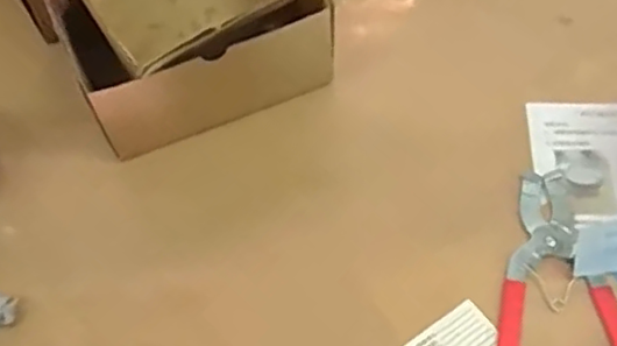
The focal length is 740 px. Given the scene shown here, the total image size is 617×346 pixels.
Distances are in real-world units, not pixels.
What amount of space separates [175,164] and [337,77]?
15.6 cm

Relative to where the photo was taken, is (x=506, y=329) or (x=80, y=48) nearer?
(x=506, y=329)

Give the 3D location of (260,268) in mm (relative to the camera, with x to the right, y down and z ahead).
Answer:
(-37, 74, 567)

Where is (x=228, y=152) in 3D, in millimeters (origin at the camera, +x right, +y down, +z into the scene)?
(-66, -17, 614)

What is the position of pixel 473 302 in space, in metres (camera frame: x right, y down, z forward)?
(0.119, 0.093, 0.532)

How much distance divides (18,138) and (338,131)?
273mm

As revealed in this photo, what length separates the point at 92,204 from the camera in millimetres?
592

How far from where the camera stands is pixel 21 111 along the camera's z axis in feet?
2.13

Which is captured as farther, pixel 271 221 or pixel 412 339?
pixel 271 221

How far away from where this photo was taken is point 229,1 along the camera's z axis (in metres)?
0.63

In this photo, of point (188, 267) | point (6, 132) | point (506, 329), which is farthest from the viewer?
point (6, 132)

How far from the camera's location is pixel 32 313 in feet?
1.81

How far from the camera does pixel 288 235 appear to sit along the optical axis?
1.899 ft

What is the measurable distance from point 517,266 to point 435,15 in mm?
246

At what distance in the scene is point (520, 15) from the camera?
66.6 centimetres

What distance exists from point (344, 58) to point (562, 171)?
0.20 metres

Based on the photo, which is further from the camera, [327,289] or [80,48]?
[80,48]

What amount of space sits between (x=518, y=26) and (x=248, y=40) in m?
0.26

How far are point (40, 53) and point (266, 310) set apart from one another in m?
0.33

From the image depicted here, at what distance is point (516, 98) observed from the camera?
2.068 ft

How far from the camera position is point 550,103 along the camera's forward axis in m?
0.62

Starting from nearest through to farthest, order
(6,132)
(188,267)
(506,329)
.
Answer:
1. (506,329)
2. (188,267)
3. (6,132)

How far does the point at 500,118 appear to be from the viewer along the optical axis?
24.40 inches
